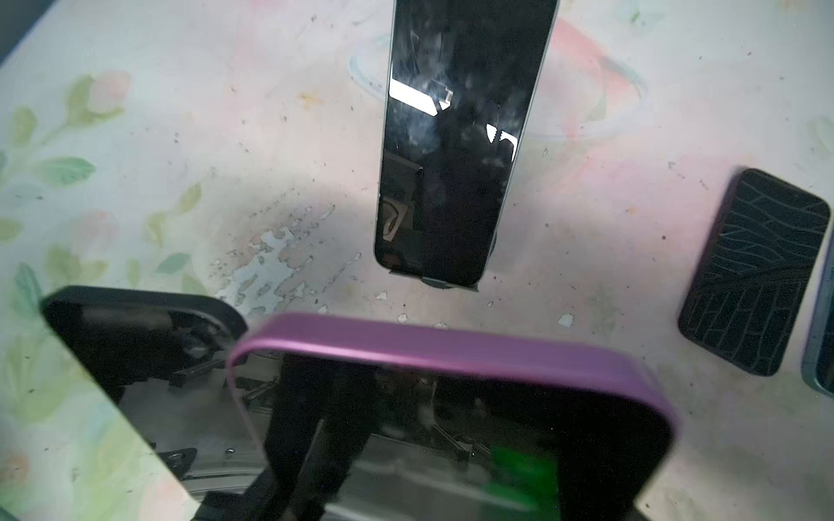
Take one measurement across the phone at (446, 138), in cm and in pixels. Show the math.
Actual span ~ 7.0 cm
Endpoints: (383, 132), (518, 145)
Span in pixels = sqrt((518 - 383)**2 + (145 - 132)**2) = 136 px
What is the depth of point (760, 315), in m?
0.225
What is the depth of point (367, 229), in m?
0.249
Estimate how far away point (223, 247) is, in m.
0.247
